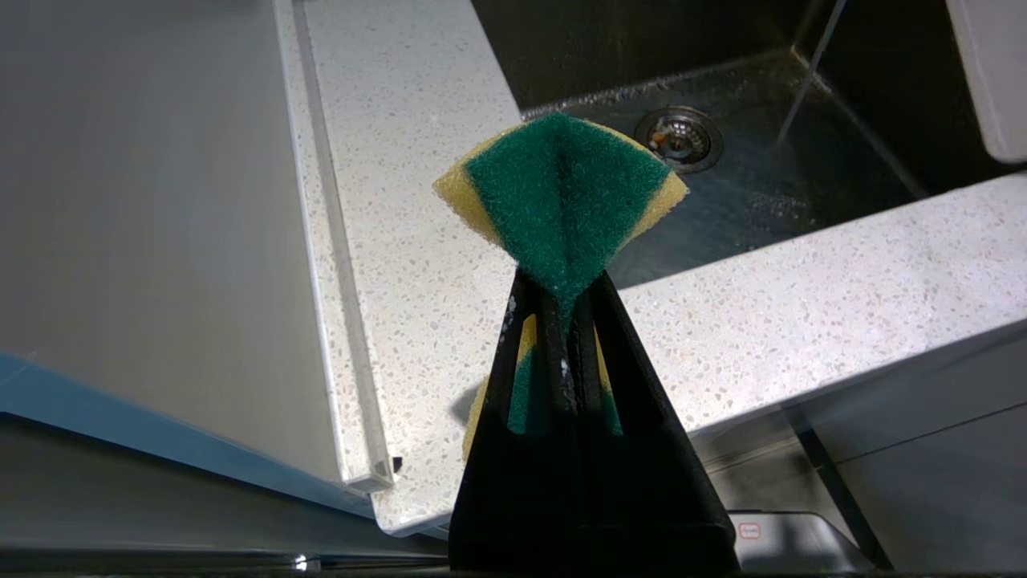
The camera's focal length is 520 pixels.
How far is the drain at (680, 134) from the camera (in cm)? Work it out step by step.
Actual span: about 11.6 cm
Endpoints: (652, 111), (715, 163)
Apparent span = sqrt((715 - 652)^2 + (163 - 111)^2) = 82 px
Depth = focal length * actual span / apparent span = 520 * 11.6 / 82 = 73.6 cm
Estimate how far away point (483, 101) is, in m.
0.441
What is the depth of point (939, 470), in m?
0.732
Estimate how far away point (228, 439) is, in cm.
17.5
